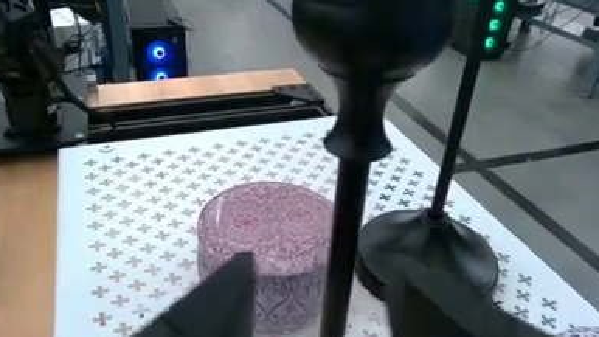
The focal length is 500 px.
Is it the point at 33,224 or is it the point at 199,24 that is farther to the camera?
the point at 199,24

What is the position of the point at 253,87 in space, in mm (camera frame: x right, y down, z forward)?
(-70, -122, 768)

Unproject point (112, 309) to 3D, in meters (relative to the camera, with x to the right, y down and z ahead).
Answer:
(-0.079, 0.060, 0.207)

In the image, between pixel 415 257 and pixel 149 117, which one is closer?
pixel 415 257

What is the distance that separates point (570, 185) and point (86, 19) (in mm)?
2656

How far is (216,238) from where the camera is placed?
19.0cm

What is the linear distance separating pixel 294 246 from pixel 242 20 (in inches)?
148.38

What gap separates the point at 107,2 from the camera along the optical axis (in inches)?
70.18

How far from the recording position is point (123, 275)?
224mm

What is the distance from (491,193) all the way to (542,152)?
0.50m

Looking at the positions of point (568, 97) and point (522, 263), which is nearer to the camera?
point (522, 263)

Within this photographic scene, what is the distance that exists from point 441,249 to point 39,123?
1.706 ft

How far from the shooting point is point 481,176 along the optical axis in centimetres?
218.8

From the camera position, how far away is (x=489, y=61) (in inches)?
133.95

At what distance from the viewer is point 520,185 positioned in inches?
84.77

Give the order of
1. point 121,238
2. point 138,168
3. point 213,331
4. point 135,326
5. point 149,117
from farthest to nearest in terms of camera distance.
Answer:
point 149,117 → point 138,168 → point 121,238 → point 135,326 → point 213,331

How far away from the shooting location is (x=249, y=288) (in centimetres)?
8.9

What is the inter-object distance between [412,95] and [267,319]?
278.2cm

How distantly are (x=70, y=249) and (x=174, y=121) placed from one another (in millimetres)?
428

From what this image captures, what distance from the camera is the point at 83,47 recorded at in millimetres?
2498

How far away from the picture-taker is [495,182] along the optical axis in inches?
85.09

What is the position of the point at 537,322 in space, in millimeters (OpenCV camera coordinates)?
(103, 66, 218)

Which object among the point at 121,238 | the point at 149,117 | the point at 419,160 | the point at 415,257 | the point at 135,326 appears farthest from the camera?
the point at 149,117
